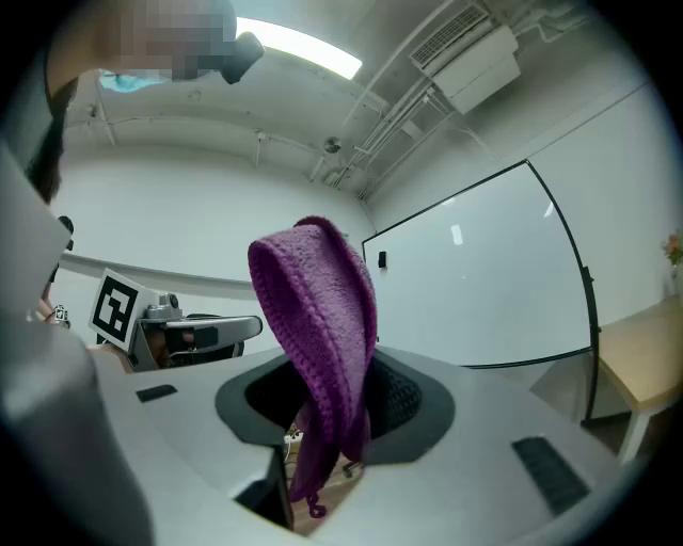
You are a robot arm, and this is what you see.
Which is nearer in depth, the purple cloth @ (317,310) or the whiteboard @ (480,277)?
Pretty sure it's the purple cloth.
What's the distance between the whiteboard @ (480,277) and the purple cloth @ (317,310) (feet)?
Approximately 2.9 feet.
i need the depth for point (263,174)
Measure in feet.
5.9 feet or so.
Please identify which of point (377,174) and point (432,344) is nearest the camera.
Point (432,344) is nearer.
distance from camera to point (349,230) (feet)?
Close to 7.2 feet.
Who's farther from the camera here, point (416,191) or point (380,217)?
Point (380,217), I'd say.
